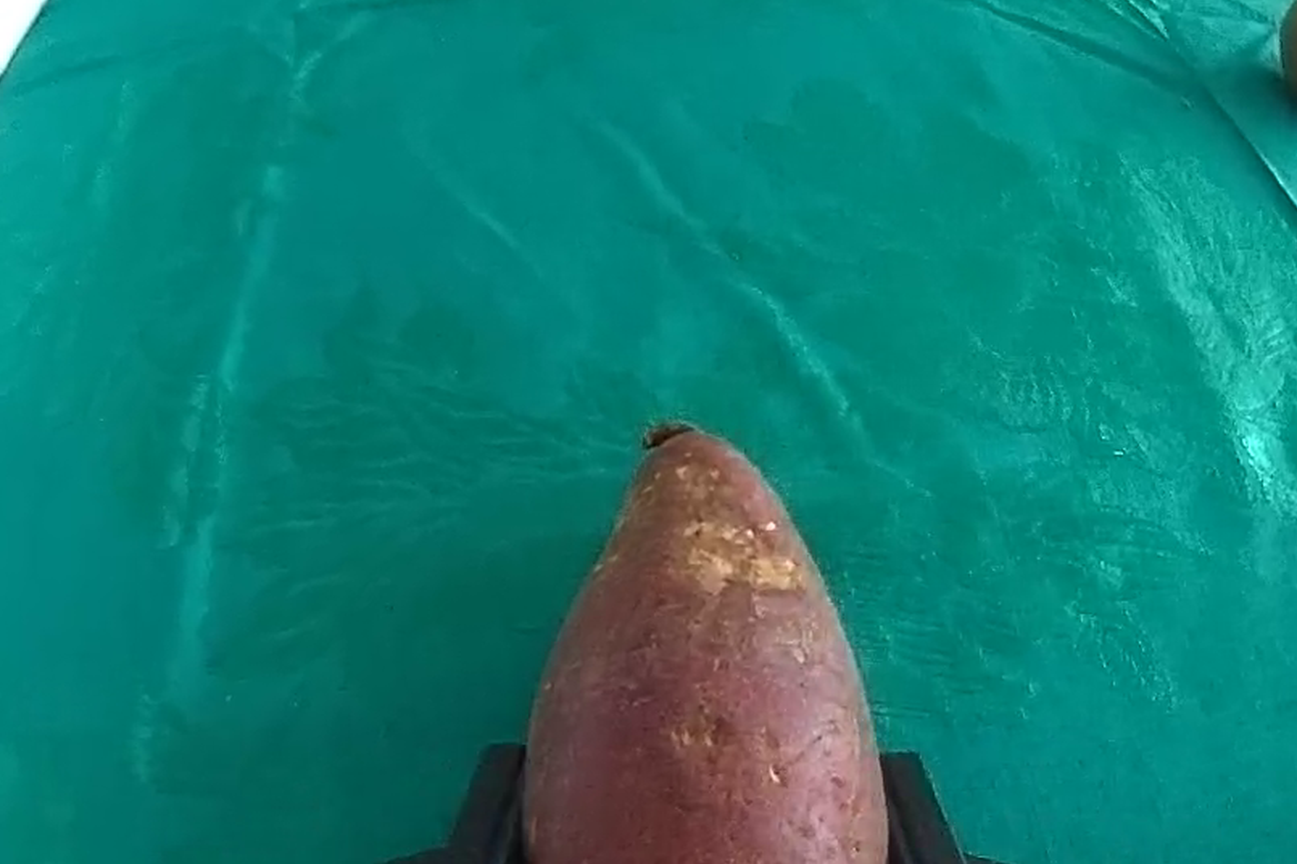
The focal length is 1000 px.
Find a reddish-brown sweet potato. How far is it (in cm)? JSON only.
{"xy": [709, 792], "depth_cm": 8.9}
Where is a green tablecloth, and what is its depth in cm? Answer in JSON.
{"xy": [548, 179], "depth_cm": 19.5}
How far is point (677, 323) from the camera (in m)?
0.173
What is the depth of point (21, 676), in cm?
13.2
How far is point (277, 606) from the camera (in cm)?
14.1
